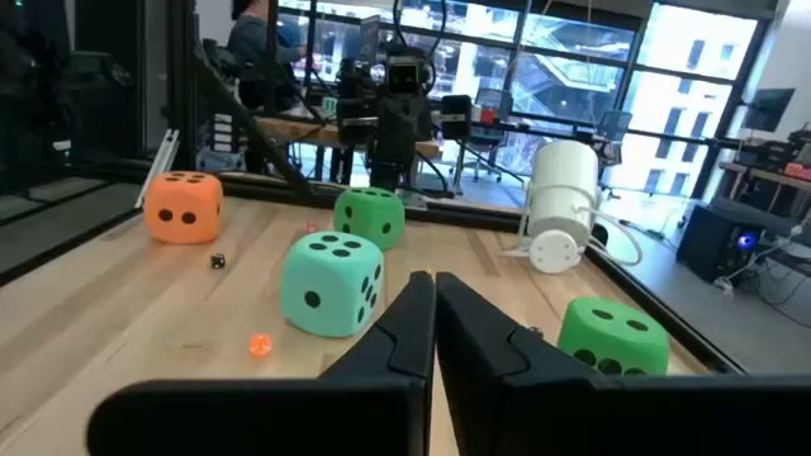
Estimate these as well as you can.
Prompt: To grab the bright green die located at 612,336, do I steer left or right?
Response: right

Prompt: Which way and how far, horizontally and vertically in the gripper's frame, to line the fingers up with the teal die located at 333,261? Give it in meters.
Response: left 0.07 m, down 0.10 m

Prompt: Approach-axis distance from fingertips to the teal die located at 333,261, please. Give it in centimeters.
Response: approximately 24 cm

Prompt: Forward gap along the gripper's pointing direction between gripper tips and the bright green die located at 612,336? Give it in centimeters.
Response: approximately 17 cm

